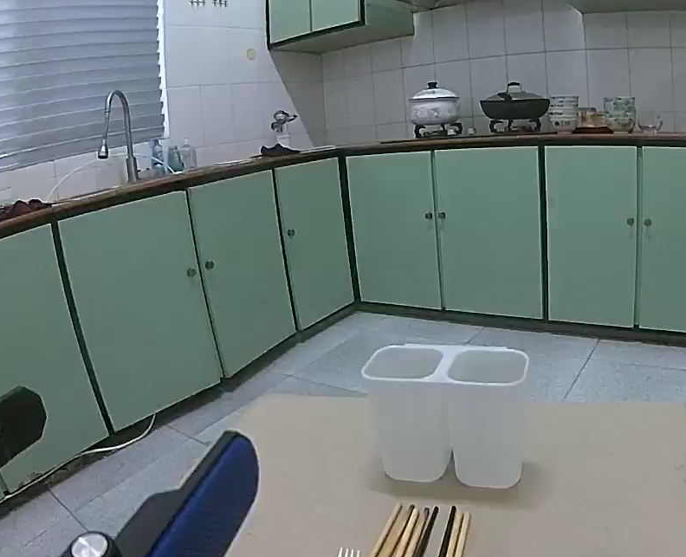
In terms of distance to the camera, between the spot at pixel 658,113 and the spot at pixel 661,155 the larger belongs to the spot at pixel 658,113.
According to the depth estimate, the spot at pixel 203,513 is 0.10 m from the camera.
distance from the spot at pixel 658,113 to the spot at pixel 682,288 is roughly 0.84 m
